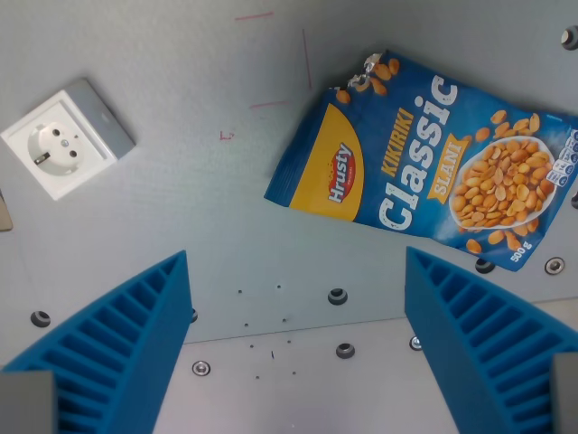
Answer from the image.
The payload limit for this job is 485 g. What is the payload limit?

485 g

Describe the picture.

A gripper with two blue ribbed fingers is over a grey metal surface holding a blue bag of peanuts and a white power socket, with several bolts or holes in view.

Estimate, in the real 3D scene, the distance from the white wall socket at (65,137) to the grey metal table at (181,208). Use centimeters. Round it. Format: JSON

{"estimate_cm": 11}

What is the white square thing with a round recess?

It is a power socket.

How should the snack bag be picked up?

Grip it gently across its middle so that the soft packaging doesn't tear or burst.

